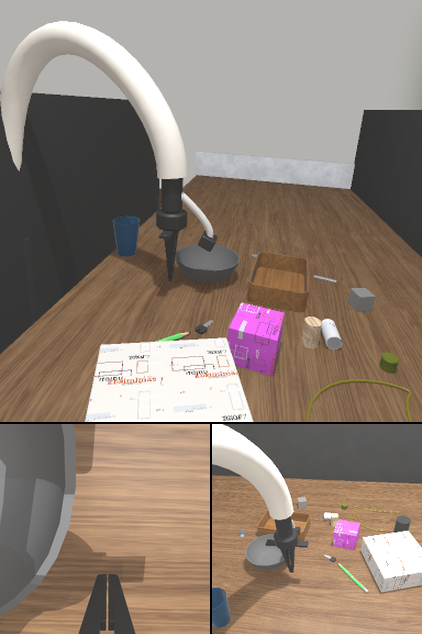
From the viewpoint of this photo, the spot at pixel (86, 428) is 10 centimetres away.
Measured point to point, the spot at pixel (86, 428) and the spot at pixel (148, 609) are 13 centimetres apart.
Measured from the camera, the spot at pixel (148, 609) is 14 centimetres away.
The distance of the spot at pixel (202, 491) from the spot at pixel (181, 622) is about 10 centimetres.
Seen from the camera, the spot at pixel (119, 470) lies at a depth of 10 centimetres.
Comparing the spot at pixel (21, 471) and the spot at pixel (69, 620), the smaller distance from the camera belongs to the spot at pixel (21, 471).
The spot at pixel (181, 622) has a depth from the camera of 15 centimetres.
